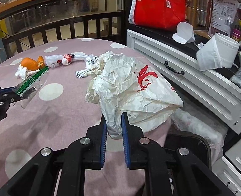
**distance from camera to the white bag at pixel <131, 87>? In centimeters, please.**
Approximately 14.0 cm.

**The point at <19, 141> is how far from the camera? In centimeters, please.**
It's about 17.8 cm away.

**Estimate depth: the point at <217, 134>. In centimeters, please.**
Around 40.5 cm.

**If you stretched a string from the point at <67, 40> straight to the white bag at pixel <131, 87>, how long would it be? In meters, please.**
I'd say 0.594 m.

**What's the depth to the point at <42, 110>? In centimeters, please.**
Somewhere near 24.0 cm.

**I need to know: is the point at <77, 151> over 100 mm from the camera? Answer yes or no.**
No

